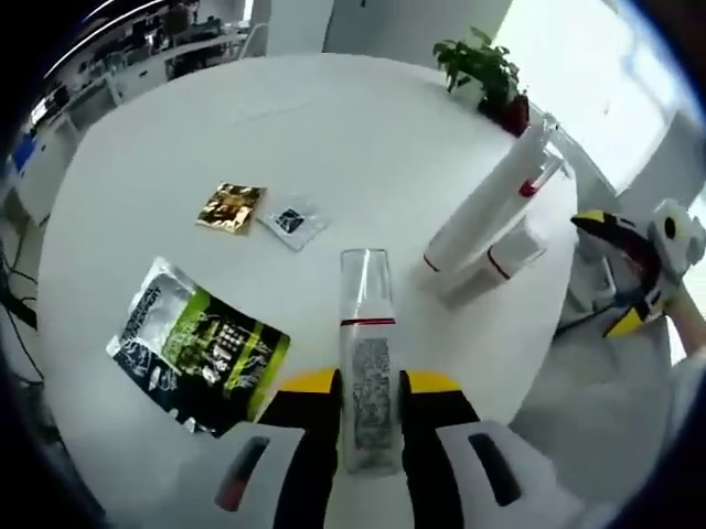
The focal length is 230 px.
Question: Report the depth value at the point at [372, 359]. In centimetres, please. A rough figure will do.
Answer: The depth is 10 centimetres.

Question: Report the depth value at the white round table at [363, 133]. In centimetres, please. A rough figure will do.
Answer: The depth is 35 centimetres.

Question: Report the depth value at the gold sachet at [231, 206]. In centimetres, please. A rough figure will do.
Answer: The depth is 22 centimetres.

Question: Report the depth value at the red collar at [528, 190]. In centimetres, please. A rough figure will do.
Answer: The depth is 15 centimetres.

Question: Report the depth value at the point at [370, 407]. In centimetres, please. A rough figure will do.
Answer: The depth is 9 centimetres.

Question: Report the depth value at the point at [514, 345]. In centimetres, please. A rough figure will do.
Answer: The depth is 22 centimetres.

